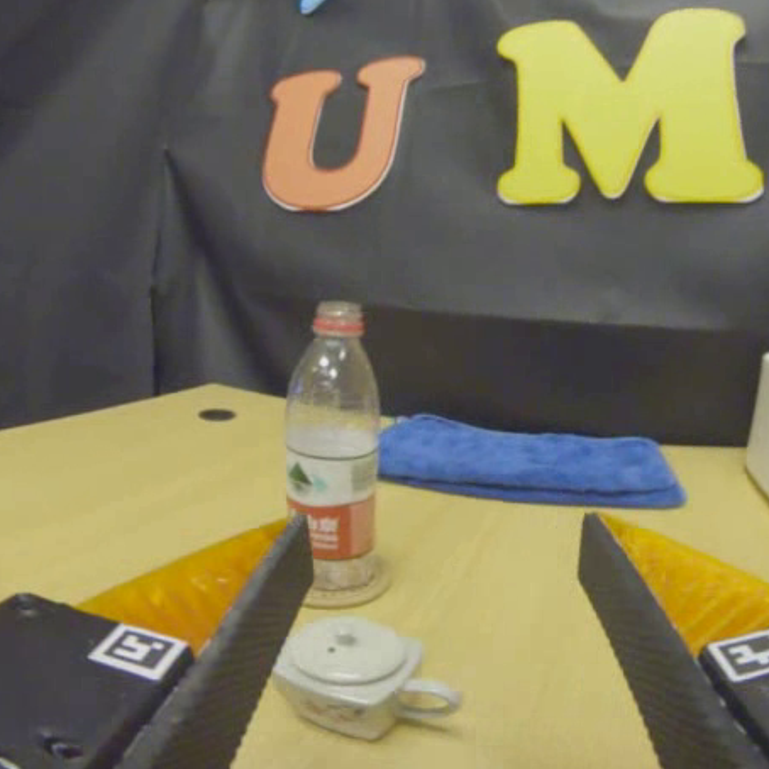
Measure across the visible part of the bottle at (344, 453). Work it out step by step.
Physical size: about 5.8 cm
Edges: (287, 455), (377, 452)
Size in pixels = sqrt((377 - 287)^2 + (455 - 452)^2) = 90 px
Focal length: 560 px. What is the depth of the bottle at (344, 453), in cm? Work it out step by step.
Depth = focal length * physical size / size in pixels = 560 * 5.8 / 90 = 36.1 cm
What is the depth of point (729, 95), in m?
0.571
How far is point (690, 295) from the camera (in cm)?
63.1
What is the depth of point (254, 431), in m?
0.742
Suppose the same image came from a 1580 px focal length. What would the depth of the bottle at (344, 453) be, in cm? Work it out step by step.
Depth = focal length * physical size / size in pixels = 1580 * 5.8 / 90 = 101.8 cm
